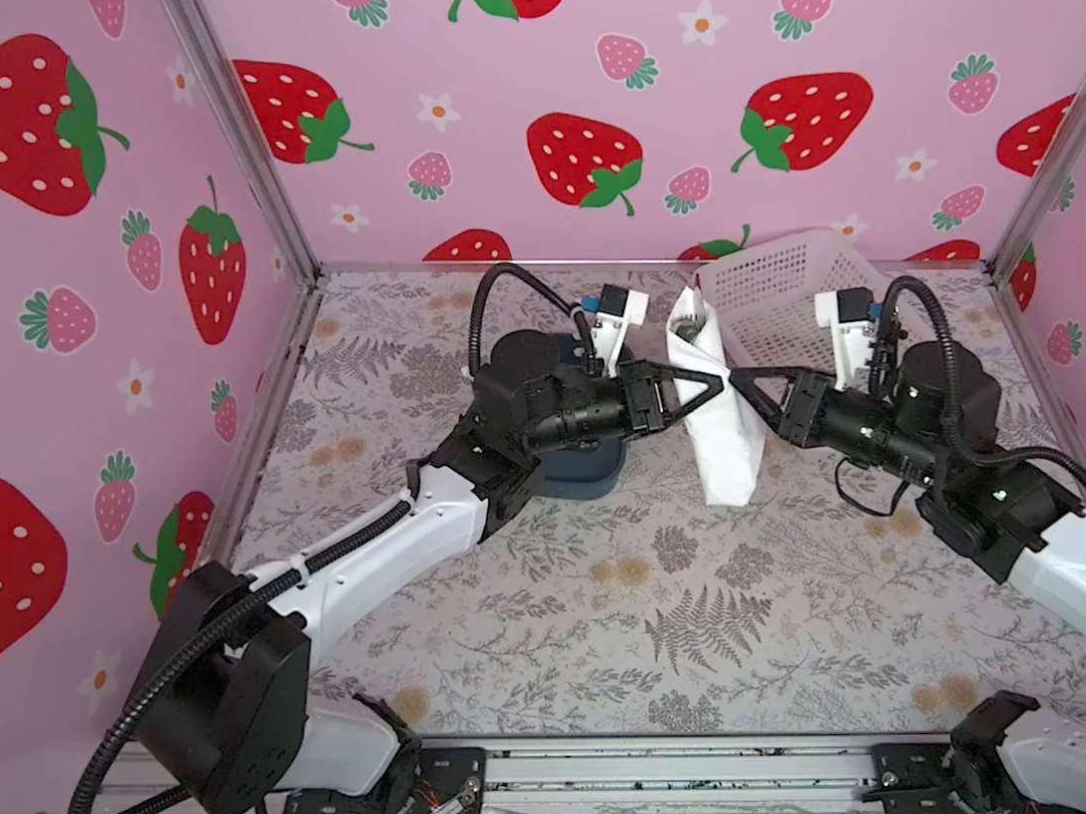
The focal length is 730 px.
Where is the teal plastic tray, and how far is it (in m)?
(588, 474), 0.914 m
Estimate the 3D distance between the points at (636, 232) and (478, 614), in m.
0.653
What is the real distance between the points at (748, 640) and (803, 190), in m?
0.683
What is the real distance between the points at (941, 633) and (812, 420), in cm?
42.6
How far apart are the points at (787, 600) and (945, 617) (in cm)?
18.8
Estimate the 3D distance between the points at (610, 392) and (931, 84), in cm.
71.8
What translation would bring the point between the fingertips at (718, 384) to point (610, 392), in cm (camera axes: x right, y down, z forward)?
-10.4, 0.4, -4.2
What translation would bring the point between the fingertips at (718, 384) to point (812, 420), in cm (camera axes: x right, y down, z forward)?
6.7, 2.5, -8.7
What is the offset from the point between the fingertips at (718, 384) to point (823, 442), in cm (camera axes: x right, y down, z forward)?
8.5, 4.7, -5.9
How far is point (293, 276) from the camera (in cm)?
125.6
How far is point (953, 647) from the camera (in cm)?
84.9
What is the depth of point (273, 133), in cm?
107.7
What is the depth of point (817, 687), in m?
0.819
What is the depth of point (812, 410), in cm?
61.6
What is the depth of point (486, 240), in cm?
125.5
